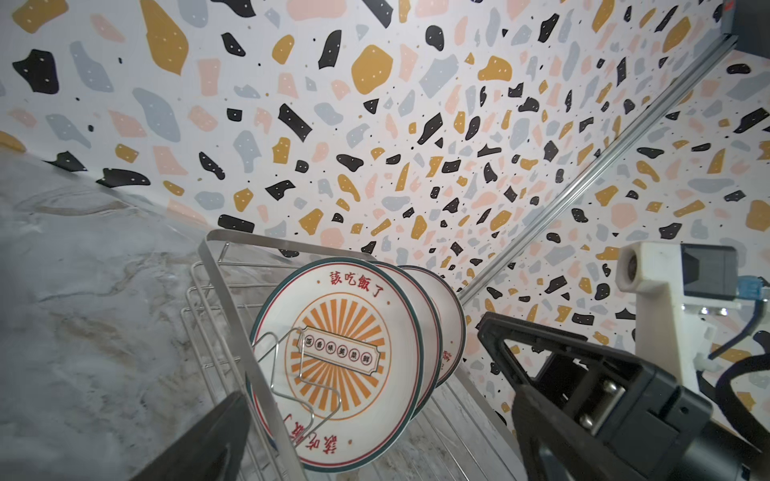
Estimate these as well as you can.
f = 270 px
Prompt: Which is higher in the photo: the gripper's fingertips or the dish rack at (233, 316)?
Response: The dish rack at (233, 316)

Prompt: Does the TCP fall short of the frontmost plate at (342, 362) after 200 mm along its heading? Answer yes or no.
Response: No

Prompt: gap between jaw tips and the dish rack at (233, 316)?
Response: 15.2 cm

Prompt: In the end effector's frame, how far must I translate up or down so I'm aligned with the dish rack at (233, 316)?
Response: 4.1 cm down

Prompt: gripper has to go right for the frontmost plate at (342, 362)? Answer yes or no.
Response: No

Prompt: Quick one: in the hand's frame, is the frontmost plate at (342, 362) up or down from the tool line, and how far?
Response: 12.1 cm down

